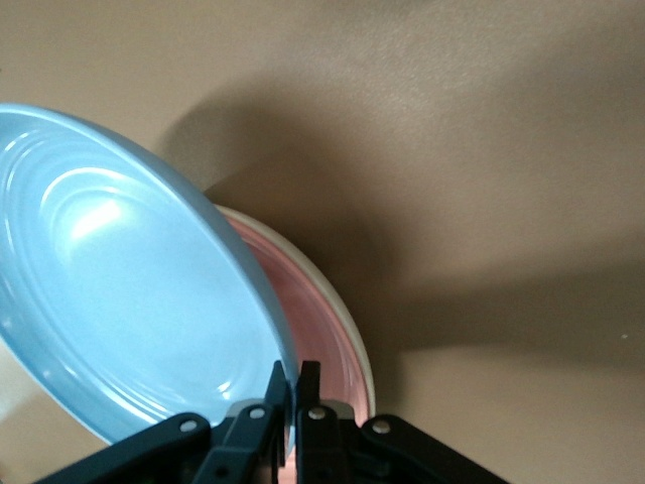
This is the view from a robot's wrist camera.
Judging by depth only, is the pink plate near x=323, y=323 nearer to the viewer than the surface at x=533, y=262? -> nope
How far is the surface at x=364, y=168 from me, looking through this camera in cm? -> 17.4 cm
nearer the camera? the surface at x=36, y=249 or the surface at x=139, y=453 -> the surface at x=139, y=453
